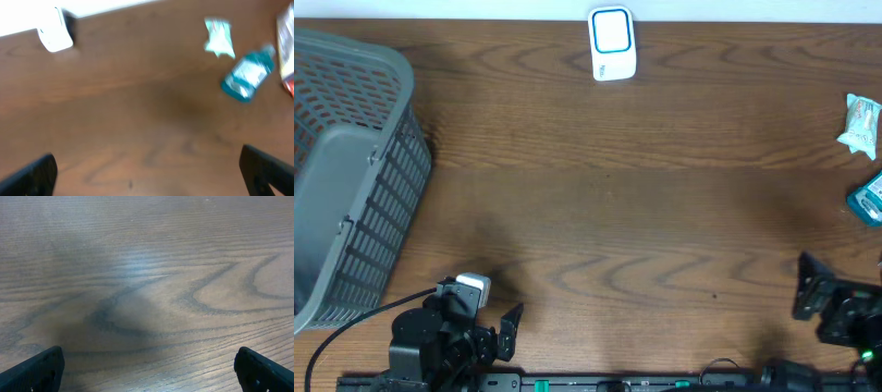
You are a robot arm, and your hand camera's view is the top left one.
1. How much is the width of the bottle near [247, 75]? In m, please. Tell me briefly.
Approximately 0.072 m.
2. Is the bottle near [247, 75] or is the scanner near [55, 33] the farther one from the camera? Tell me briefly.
The scanner is the more distant one.
